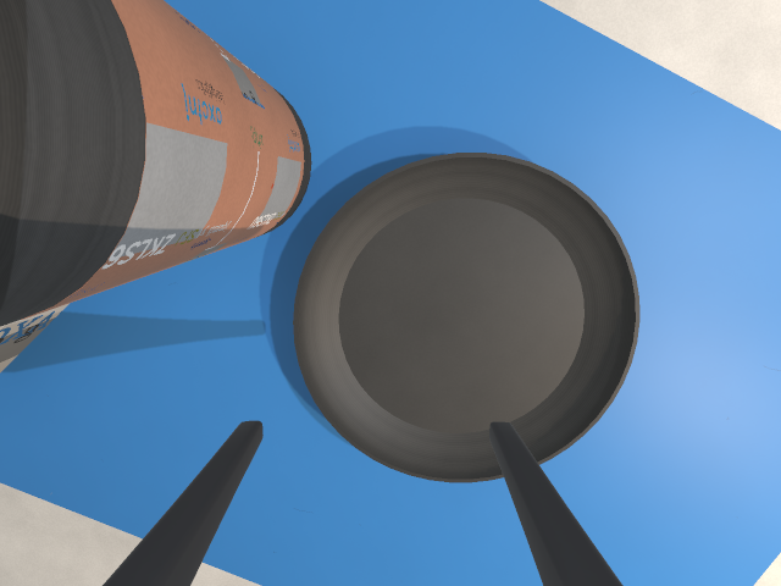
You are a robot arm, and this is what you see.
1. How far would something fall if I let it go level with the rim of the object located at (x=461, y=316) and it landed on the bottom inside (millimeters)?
12
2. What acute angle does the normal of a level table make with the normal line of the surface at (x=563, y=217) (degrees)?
33
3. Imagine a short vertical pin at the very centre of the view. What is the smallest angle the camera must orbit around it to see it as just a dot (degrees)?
13
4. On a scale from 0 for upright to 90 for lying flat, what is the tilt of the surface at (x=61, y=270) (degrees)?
1
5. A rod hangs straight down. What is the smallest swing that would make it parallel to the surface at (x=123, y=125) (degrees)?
0
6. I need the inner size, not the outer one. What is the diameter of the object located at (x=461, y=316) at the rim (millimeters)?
137
